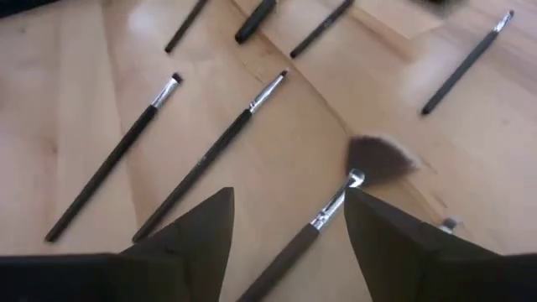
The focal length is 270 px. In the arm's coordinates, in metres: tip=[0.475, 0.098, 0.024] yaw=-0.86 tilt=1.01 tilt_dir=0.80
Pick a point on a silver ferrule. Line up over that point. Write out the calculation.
Silver ferrule: at (357, 177)
Where the gripper would land: (297, 230)
Gap right in the image ≈ 0.035 m
Gap up in the image ≈ 0.030 m
Image right, in the arm's axes = (cos(yaw), sin(yaw)) = (cos(-0.86), sin(-0.86)) = (0.652, -0.758)
Image up, in the arm's axes = (-sin(yaw), cos(yaw)) = (0.758, 0.652)
Move = gap right · image right + gap up · image up = 0.035 · (0.652, -0.758) + 0.030 · (0.758, 0.652) = (0.046, -0.007) m
Goal = tip + move = (0.475, 0.098) + (0.046, -0.007) = (0.521, 0.091) m
Length of the move = √(0.046² + (-0.007)²) = 0.047 m
Already lined up (within 0.02 m)? 0.047 ≥ 0.02, so no
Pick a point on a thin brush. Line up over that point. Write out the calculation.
Thin brush: at (132, 133)
Where the gripper would land: (297, 230)
Gap right in the image ≈ -0.108 m
Gap up in the image ≈ 0.073 m
Image right, in the arm's axes = (cos(yaw), sin(yaw)) = (cos(-0.86), sin(-0.86)) = (0.652, -0.758)
Image up, in the arm's axes = (-sin(yaw), cos(yaw)) = (0.758, 0.652)
Move = gap right · image right + gap up · image up = -0.108 · (0.652, -0.758) + 0.073 · (0.758, 0.652) = (-0.015, 0.129) m
Goal = tip + move = (0.475, 0.098) + (-0.015, 0.129) = (0.460, 0.227) m
Length of the move = √((-0.015)² + 0.129²) = 0.130 m
Already lined up (within 0.02 m)? 0.130 ≥ 0.02, so no
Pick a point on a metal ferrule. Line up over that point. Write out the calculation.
Metal ferrule: at (163, 96)
Where the gripper would land: (297, 230)
Gap right in the image ≈ -0.095 m
Gap up in the image ≈ 0.109 m
Image right, in the arm's axes = (cos(yaw), sin(yaw)) = (cos(-0.86), sin(-0.86)) = (0.652, -0.758)
Image up, in the arm's axes = (-sin(yaw), cos(yaw)) = (0.758, 0.652)
Move = gap right · image right + gap up · image up = -0.095 · (0.652, -0.758) + 0.109 · (0.758, 0.652) = (0.021, 0.143) m
Goal = tip + move = (0.475, 0.098) + (0.021, 0.143) = (0.496, 0.241) m
Length of the move = √(0.021² + 0.143²) = 0.145 m
Already lined up (within 0.02 m)? 0.145 ≥ 0.02, so no
